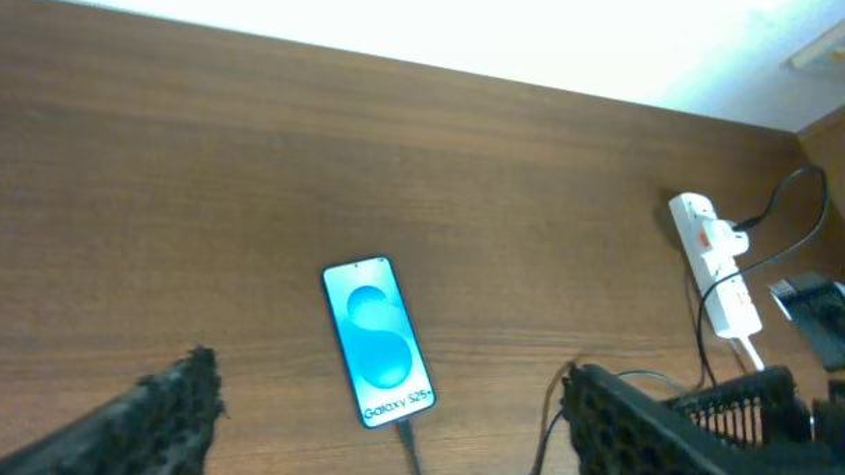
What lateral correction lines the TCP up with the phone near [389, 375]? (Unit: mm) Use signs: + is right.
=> -11
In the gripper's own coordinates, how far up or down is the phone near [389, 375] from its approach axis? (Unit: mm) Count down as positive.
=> 248
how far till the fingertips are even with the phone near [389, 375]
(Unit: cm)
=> 25.5
